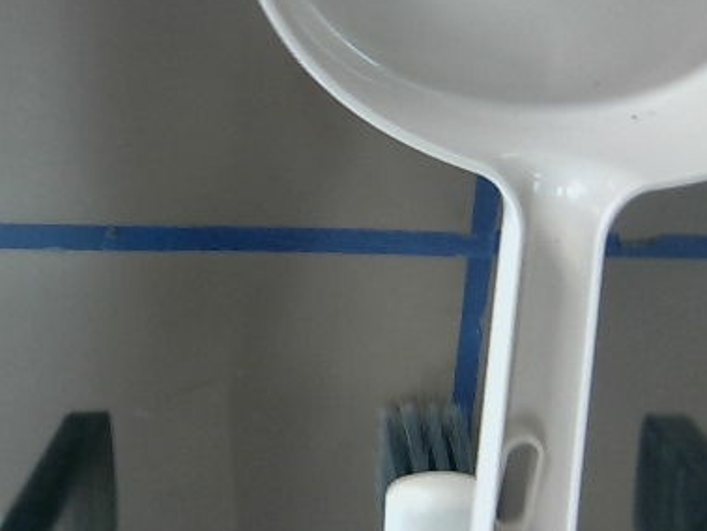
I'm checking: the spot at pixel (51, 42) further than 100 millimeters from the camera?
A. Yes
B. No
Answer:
A
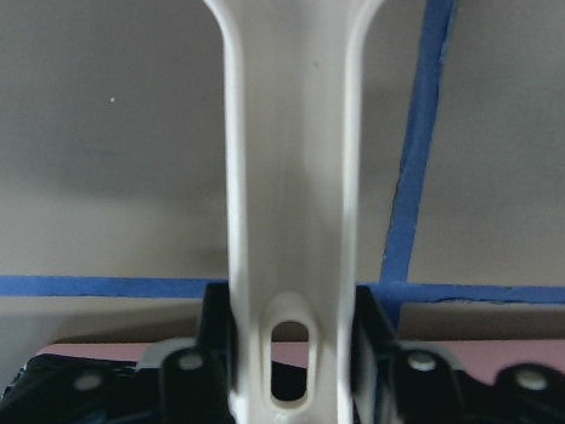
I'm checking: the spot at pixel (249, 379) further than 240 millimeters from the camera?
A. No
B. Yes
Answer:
A
